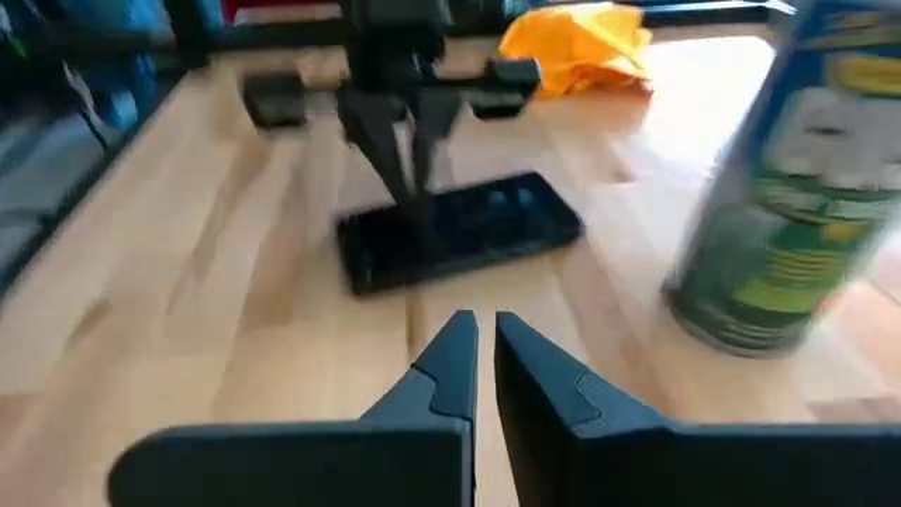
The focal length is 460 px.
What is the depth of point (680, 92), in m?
0.460
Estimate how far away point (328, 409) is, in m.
0.209
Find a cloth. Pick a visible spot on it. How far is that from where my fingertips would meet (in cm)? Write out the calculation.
Where the fingertips would meet: at (497, 332), depth ~ 10.9 cm
Cloth: at (586, 40), depth ~ 45.9 cm
Ahead = object depth - fingertip depth = 45.9 - 10.9 = 35.0 cm
Right of the fingertips ~ 12.5 cm
Down from the fingertips ~ -23.6 cm
Distance = sqrt(ahead**2 + right**2 + down**2) = sqrt(35.0**2 + 12.5**2 + (-23.6)**2) = 44.0 cm
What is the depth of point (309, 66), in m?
0.533
